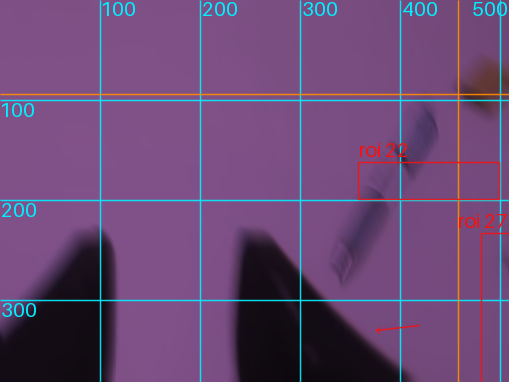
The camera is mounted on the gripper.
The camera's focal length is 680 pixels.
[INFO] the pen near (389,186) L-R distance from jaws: 5.3 in to the right
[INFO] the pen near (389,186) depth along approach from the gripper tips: 10.4 in
